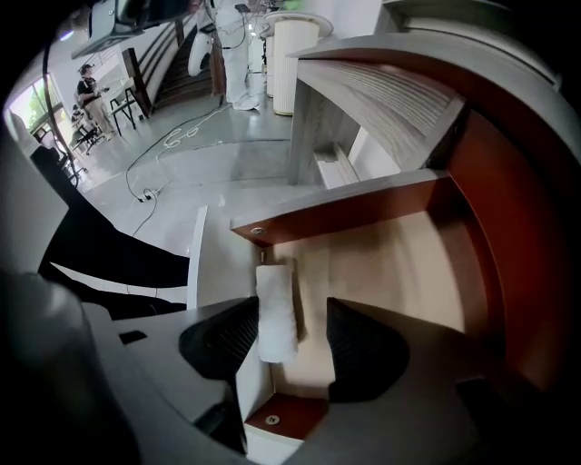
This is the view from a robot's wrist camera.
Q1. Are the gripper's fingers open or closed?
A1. Open, at least partly

Q2. Is pixel [335, 124] or the open red-brown wooden drawer @ [363, 208] the nearer one?
A2. open red-brown wooden drawer @ [363, 208]

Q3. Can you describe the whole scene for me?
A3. A wrist camera looks down into an open drawer with a pale base and reddish-brown inner sides, where a white block-shaped item sits between two black gripper fingers. Beyond it is a shiny grey floor with loose cables, a white ribbed cylinder and a staircase. A person is sitting near a bright window in the background.

Q4. From this vantage point, how far off is pixel [295, 227]? [centimeters] Leave out the unit.
A4. 12.0

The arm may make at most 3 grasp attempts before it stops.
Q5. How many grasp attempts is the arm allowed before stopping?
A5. 3 attempts

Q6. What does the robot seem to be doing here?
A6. It seems to be picking up or placing a white item in a drawer.

